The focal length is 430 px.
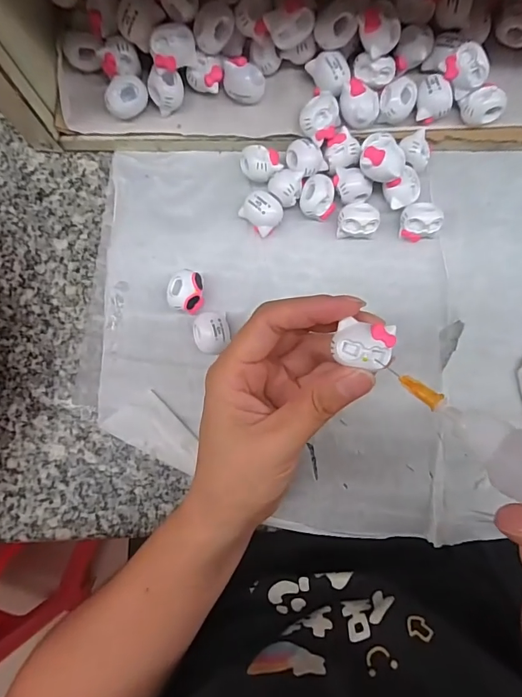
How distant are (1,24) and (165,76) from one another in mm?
82

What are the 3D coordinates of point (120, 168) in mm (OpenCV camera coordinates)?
(-88, -114, 269)

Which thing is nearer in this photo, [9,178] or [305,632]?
[305,632]

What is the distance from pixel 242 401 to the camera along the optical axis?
189 mm

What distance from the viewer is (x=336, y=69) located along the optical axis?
25.0 cm

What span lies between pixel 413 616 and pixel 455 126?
11.39 inches

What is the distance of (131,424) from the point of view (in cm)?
25.9

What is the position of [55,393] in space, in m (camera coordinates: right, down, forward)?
(-0.128, 0.028, 0.267)

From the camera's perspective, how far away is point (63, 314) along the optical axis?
0.892ft

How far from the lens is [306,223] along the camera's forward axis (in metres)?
0.275

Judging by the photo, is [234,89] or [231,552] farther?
[234,89]

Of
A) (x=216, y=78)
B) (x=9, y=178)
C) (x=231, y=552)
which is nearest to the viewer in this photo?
(x=231, y=552)

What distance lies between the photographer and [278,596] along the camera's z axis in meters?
0.283

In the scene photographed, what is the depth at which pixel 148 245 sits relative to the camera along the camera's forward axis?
26.9 cm

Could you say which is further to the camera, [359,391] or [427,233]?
[427,233]

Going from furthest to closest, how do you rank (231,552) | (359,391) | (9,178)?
(9,178) → (231,552) → (359,391)

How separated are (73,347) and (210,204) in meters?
0.126

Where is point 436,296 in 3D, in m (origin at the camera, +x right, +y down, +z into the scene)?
(0.110, -0.033, 0.268)

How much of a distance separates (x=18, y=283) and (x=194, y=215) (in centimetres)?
12.1

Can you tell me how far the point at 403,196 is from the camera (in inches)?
10.38

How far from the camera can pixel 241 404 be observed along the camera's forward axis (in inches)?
7.46

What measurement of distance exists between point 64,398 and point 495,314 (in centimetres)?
27.5

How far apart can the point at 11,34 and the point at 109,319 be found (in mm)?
151
